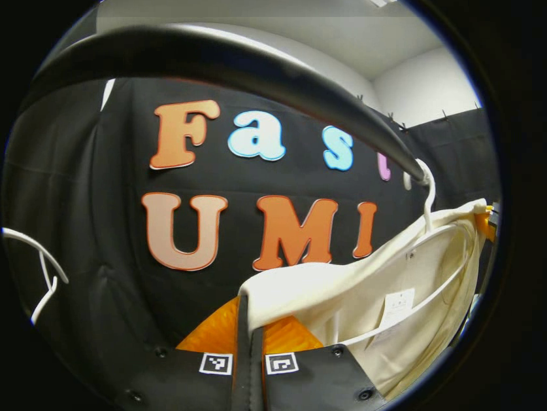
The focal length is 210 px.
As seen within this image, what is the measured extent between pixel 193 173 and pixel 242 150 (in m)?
0.202

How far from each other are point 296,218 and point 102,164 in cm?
84.6

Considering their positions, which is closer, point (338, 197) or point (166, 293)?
point (166, 293)

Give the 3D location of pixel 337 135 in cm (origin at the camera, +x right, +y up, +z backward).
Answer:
(30.2, 35.8, -88.0)

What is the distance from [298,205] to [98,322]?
1006mm

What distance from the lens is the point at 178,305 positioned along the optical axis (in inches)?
25.00

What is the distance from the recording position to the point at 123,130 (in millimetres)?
672

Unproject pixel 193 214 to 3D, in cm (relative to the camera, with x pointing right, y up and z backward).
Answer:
(-26.7, -3.4, -65.8)

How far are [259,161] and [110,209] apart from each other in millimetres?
635

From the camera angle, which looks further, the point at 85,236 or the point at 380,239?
the point at 380,239

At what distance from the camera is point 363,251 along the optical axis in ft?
2.835

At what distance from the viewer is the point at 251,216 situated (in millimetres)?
699

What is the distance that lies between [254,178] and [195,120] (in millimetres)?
357

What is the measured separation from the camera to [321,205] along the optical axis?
78.8cm

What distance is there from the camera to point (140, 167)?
2.115ft

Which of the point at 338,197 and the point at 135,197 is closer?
the point at 135,197

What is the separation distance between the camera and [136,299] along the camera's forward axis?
24.46 inches

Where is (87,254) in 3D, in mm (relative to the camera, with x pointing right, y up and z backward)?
(-718, -229, -552)

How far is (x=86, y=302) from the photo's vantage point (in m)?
0.487

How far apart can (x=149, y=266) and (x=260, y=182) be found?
53.7cm

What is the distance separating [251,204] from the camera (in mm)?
703
